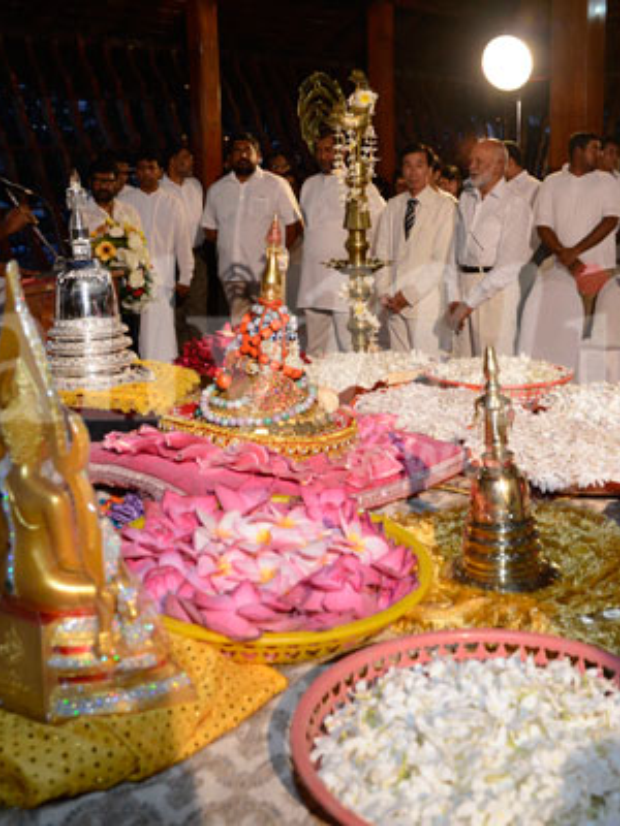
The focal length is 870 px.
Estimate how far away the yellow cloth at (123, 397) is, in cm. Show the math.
Edge pixels: (59, 389), (198, 389)
True size ≈ 38.3 cm
Apparent size = 198 - 59 = 139 px
Depth = focal length * true size / apparent size = 870 * 38.3 / 139 = 239.7 cm
